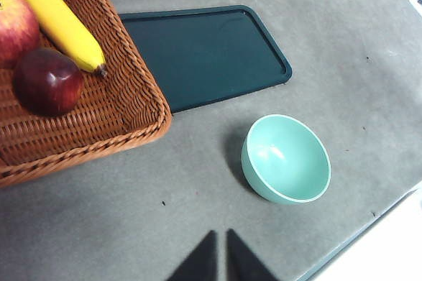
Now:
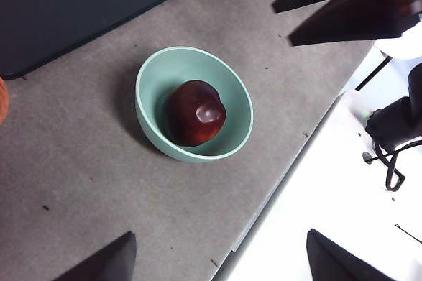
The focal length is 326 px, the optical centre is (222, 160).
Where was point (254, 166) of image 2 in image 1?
[321, 224]
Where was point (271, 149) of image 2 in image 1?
[339, 216]
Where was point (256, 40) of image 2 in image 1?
[342, 127]
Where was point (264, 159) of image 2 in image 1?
[331, 222]
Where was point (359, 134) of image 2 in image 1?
out of view
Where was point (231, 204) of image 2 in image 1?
[295, 249]
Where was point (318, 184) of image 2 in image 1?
[378, 260]
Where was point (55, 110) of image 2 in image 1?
[186, 140]
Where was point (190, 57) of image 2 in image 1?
[288, 126]
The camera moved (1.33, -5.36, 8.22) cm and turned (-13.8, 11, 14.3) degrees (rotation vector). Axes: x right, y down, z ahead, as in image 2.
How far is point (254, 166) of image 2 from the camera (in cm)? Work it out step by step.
Same point in image 1: (321, 224)
Lens distortion: small
Without the rotation = (321, 224) rotated by (13.8, -11, -14.3) degrees = (258, 127)
Disparity in y = 127 − 166 = -39 px
Pixels from centre = 127 − 160 = -33 px
Depth = (focal length × move down − pixels from centre × move ahead) / disparity = (326 × (-5.36) − (-33) × 8.22) / (-39) = (-1747.36 − (-271.26)) / (-39) = -1476.1 / (-39) = 37.8 cm
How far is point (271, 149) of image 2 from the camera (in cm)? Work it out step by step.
Same point in image 1: (339, 216)
Lens distortion: small
Without the rotation = (339, 216) rotated by (13.8, -11, -14.3) degrees = (272, 115)
Disparity in y = 115 − 149 = -34 px
Pixels from centre = 115 − 160 = -45 px
Depth = (focal length × move down − pixels from centre × move ahead) / disparity = (326 × (-5.36) − (-45) × 8.22) / (-34) = (-1747.36 − (-369.9)) / (-34) = -1377.46 / (-34) = 40.5 cm
